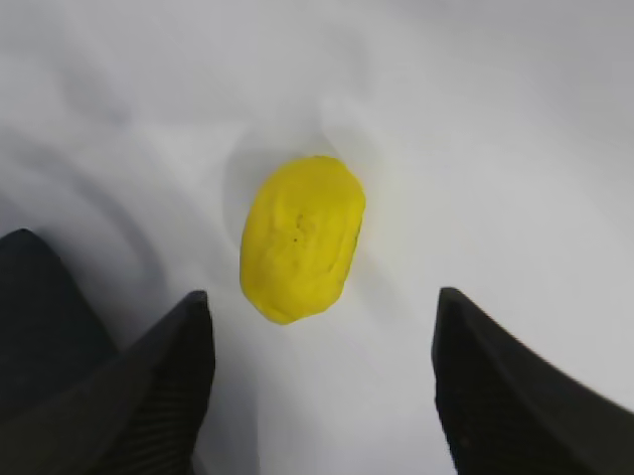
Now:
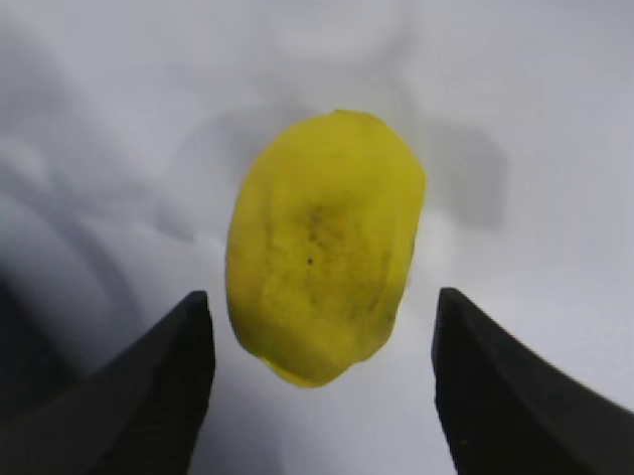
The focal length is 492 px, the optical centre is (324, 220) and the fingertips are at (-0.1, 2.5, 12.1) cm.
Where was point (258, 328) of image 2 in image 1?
[258, 279]
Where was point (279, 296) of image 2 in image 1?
[274, 259]
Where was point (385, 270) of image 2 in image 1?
[339, 249]
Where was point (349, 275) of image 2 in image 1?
[317, 249]
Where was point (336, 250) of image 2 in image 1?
[311, 234]
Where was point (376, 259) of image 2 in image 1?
[334, 241]
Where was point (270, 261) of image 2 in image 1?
[270, 238]
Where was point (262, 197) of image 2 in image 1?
[269, 200]
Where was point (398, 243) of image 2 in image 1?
[347, 233]
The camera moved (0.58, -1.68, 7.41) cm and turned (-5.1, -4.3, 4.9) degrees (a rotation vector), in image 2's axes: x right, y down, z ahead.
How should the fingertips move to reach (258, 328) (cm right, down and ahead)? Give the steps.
In image 1: (258, 279)
Lens distortion: small
Without the rotation = (258, 279) rotated by (5.1, 4.3, -4.9) degrees = (299, 238)
Parallax in y = 238 - 328 = -90 px
Pixels from centre = 238 - 220 = 18 px
Depth = (focal length · move down - pixels from centre · move ahead) / parallax = (492 · (-1.68) - 18 · 7.41) / (-90) = (-826.56 - 133.38) / (-90) = -959.94 / (-90) = 10.7 cm
Right of the camera = (x - centre x) · depth / focal length = (258 - 324) · 10.7 / 492 = -1.4 cm
Down from the camera = (y - centre y) · depth / focal length = (328 - 220) · 10.7 / 492 = 2.3 cm
Offset = (right, down, depth) - fingertips = (-1.4, 2.3, 10.7) - (-0.1, 2.5, 12.1) = (-1.3, -0.2, -1.4) cm
Is that point where the fingertips would close? yes
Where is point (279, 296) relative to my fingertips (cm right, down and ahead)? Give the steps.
In image 1: (274, 259)
Lens distortion: small
Without the rotation = (274, 259) rotated by (5.1, 4.3, -4.9) degrees = (313, 218)
Parallax in y = 218 - 296 = -78 px
Pixels from centre = 218 - 220 = -2 px
Depth = (focal length · move down - pixels from centre · move ahead) / parallax = (492 · (-1.68) - (-2) · 7.41) / (-78) = (-826.56 - (-14.82)) / (-78) = -811.74 / (-78) = 10.4 cm
Right of the camera = (x - centre x) · depth / focal length = (279 - 324) · 10.4 / 492 = -1.0 cm
Down from the camera = (y - centre y) · depth / focal length = (296 - 220) · 10.4 / 492 = 1.6 cm
Offset = (right, down, depth) - fingertips = (-1.0, 1.6, 10.4) - (-0.1, 2.5, 12.1) = (-0.9, -0.9, -1.7) cm
Is that point where the fingertips would close? maybe
